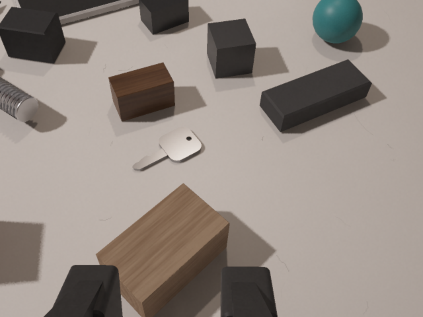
Query: Compare the depth of the block @ (166, 250) and the cube @ (231, 48). Which is farther?
Result: cube
Query: I need to know if the spot at (344, 68) is closer than 10 in to the camera.
Result: Nope.
Query: Is the spot at (91, 255) more in the foreground than the spot at (346, 112)?
Result: Yep.
Query: In terms of depth, which comes first from the camera: the key @ (172, 148) or the spot at (149, 215)?
Result: spot at (149, 215)
